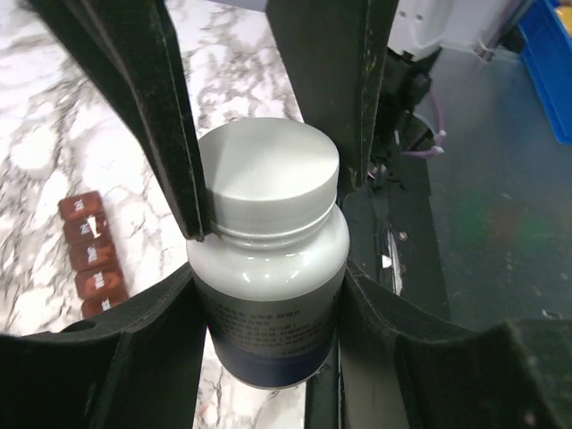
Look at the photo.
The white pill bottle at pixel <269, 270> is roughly 4.5 cm across.
